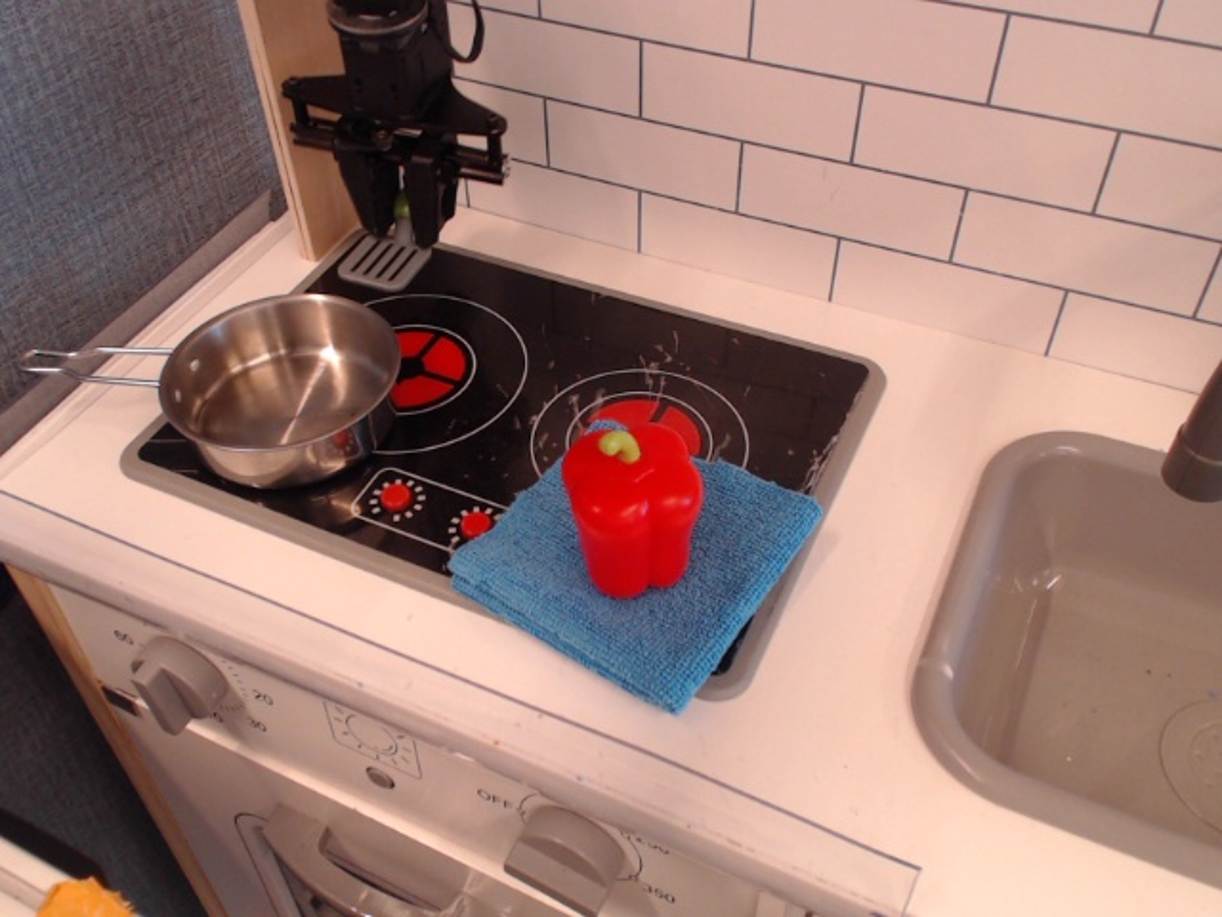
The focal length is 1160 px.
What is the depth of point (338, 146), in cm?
50.5
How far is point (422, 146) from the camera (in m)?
0.50
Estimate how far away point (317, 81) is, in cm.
50.8
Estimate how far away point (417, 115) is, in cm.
49.0
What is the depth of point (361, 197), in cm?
52.5
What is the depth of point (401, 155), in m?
0.51
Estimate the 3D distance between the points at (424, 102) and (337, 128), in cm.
4.8
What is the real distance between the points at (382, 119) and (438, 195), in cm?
4.0
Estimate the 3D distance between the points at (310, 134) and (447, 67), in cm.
6.9
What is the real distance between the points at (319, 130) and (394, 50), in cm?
7.0
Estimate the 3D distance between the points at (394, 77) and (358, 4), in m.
0.03
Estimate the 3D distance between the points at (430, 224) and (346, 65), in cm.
7.8
